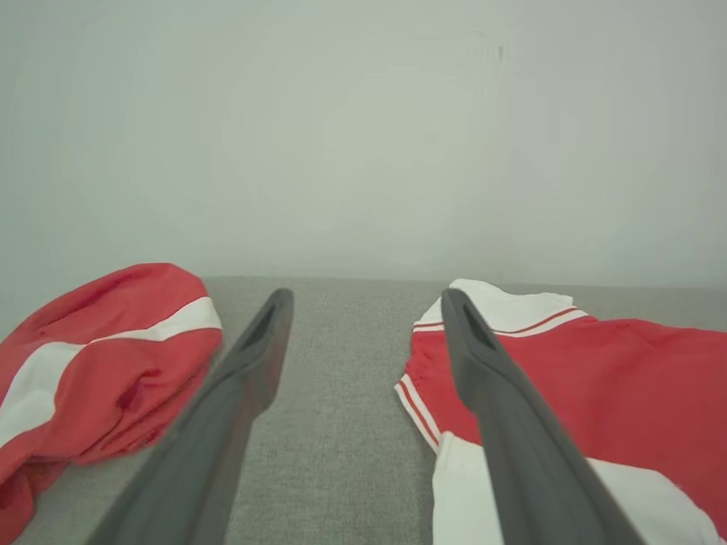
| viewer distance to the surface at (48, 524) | 18.1 centimetres |
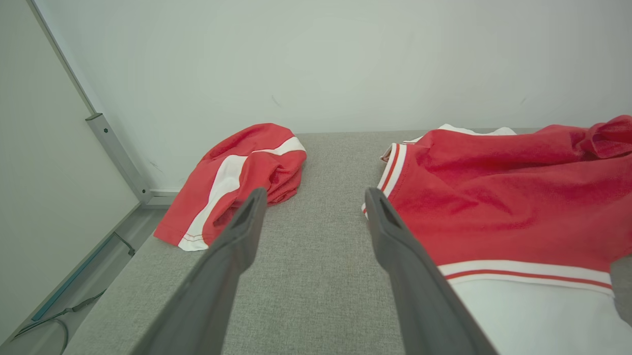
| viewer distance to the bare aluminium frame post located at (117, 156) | 68.2 centimetres |
